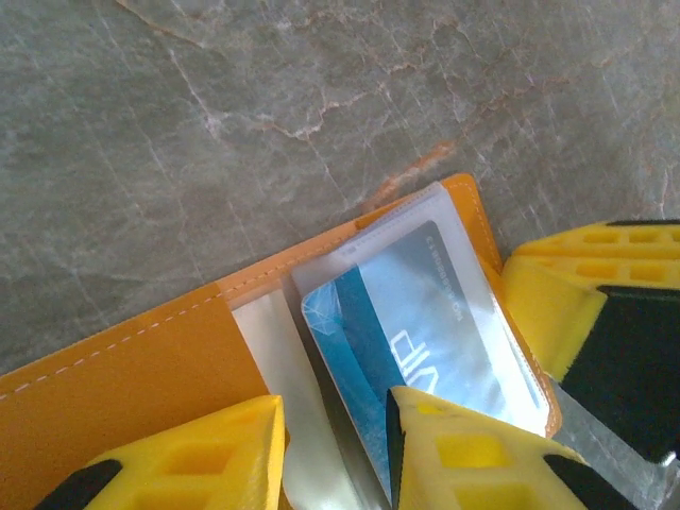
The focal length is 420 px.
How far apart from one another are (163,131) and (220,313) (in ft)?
0.146

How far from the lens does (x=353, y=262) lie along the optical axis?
0.343 feet

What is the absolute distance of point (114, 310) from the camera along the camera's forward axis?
0.086 m

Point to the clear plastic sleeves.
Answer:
(266,351)

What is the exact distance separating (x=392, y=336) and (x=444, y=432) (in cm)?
3.9

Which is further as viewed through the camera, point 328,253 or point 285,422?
point 328,253

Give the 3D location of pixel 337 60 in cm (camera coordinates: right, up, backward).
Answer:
(0.1, 6.1, -12.9)

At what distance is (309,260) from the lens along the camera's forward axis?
111mm

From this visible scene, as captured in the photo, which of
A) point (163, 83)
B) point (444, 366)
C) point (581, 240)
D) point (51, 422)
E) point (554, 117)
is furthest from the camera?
point (554, 117)

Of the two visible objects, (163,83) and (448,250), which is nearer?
(163,83)

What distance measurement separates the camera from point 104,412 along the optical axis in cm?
8.2

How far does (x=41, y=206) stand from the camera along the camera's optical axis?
0.267 ft

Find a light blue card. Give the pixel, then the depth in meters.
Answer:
(425, 319), 0.116 meters

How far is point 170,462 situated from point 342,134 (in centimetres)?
9.6

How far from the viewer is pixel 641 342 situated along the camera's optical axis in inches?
4.33

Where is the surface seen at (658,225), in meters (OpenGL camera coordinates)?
(0.111, 0.010, -0.141)

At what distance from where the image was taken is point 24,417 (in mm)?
75

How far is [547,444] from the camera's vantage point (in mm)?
66

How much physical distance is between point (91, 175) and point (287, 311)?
54mm
